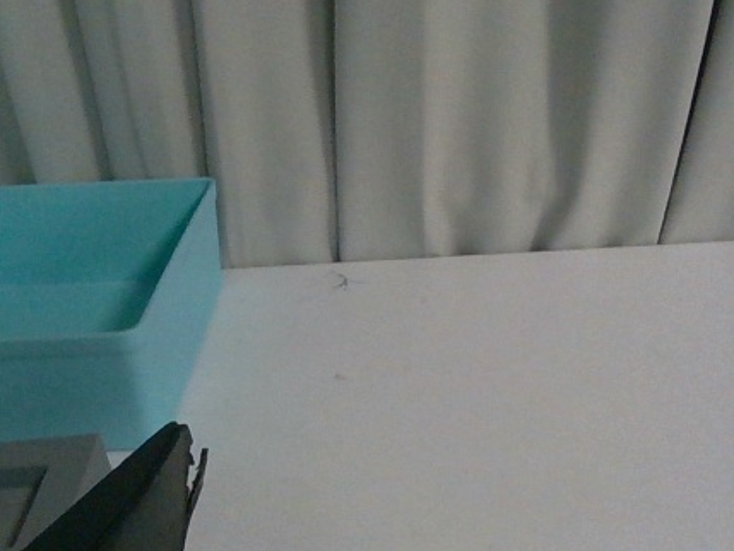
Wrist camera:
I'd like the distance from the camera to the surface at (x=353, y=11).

0.54 m

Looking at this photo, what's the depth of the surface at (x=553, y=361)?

0.53 m

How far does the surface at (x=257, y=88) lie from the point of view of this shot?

0.58 m

